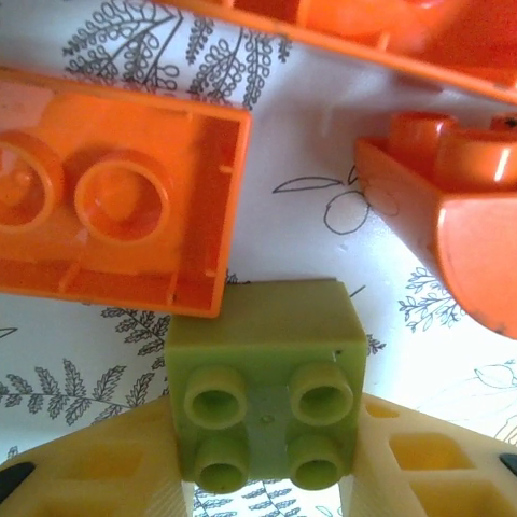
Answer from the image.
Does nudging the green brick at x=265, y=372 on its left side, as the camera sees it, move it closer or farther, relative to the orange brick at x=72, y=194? farther
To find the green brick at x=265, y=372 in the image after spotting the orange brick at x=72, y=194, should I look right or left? right
